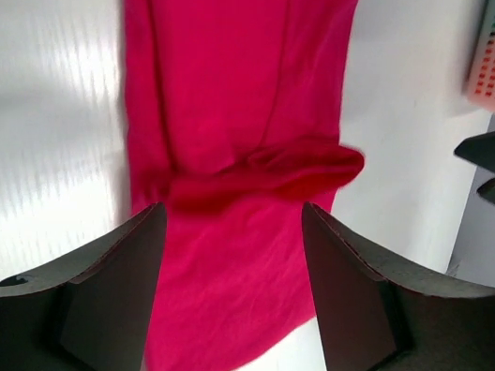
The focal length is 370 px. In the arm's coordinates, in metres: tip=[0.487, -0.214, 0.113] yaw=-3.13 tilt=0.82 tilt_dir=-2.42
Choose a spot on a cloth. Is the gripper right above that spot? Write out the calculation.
Cloth: at (237, 23)
Where the gripper would land: (125, 156)
Error right in the image ~ 0.066 m
Error up in the image ~ 0.073 m
Image right, in the arm's axes = (cos(yaw), sin(yaw)) = (cos(-3.13), sin(-3.13)) = (-1.000, -0.012)
Image up, in the arm's axes = (-sin(yaw), cos(yaw)) = (0.012, -1.000)
Move = error right * image right + error up * image up = 0.066 * (-1.000, -0.012) + 0.073 * (0.012, -1.000) = (-0.065, -0.074) m
Target = tip + move = (0.487, -0.214) + (-0.065, -0.074) = (0.422, -0.288) m
Length of the move = sqrt((-0.065)**2 + (-0.074)**2) = 0.098 m
Lined up (within 0.02 m)? 0.098 >= 0.02, so no
